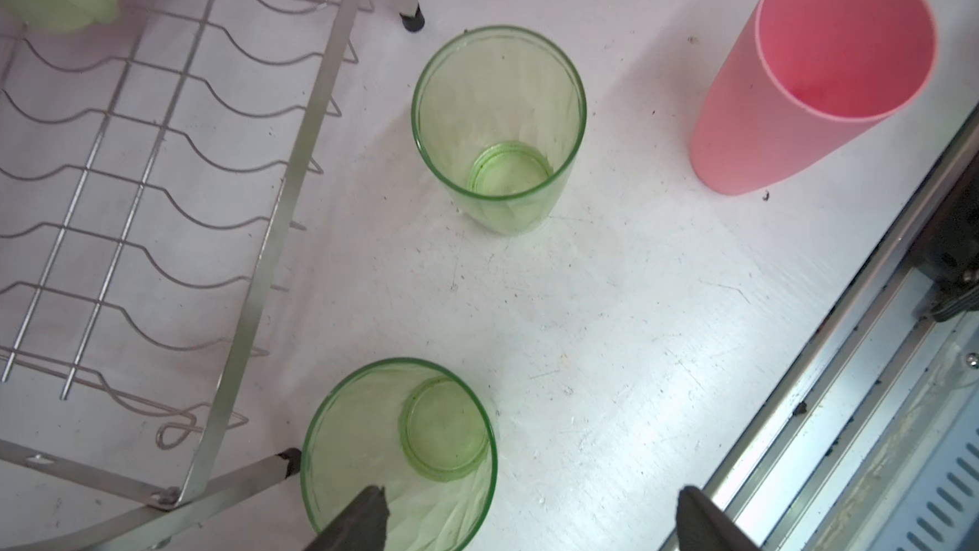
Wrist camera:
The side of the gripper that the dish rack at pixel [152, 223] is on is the left.
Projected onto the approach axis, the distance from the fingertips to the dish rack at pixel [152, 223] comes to 20.5 cm.
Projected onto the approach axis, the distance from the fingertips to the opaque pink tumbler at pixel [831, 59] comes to 17.6 cm.
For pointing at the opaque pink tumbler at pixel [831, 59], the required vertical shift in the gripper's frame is up.
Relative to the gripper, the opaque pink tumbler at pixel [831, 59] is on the right.
